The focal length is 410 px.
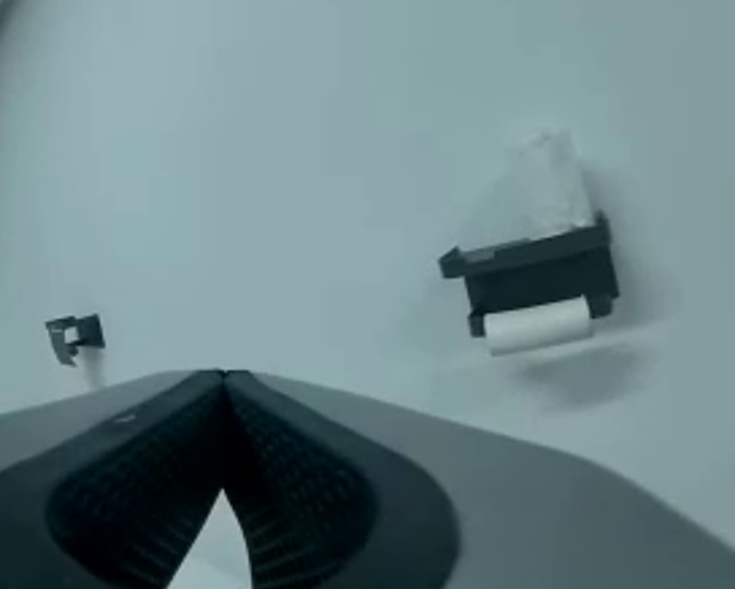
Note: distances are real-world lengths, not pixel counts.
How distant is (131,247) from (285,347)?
1.609 ft

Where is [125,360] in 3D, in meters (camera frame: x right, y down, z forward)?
(-0.622, 0.211, 0.989)

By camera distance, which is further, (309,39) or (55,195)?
(55,195)

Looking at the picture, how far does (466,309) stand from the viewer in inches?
22.37

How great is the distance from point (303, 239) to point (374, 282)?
0.133 meters

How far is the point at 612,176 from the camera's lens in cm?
45.3

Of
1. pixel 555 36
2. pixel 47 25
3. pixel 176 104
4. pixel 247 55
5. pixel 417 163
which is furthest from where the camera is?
pixel 47 25

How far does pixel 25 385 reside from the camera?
1507 millimetres

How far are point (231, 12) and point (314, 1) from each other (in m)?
0.192

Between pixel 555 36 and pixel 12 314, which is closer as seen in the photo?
pixel 555 36

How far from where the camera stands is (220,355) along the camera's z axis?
799mm

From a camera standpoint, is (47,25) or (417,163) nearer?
(417,163)

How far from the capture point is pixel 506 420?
1.907ft

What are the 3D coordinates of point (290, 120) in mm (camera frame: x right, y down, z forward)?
(-114, -275, 603)

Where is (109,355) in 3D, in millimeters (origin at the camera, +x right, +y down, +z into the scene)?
(-704, 212, 1030)

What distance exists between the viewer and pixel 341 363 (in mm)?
673

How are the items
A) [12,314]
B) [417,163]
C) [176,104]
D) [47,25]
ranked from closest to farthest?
[417,163] < [176,104] < [47,25] < [12,314]

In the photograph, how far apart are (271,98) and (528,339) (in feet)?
1.671

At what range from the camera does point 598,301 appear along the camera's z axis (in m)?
0.426

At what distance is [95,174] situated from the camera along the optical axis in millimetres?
897

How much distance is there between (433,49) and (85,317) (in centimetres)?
114.7

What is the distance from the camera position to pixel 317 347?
2.252ft

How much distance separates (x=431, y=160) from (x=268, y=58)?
1.075 ft
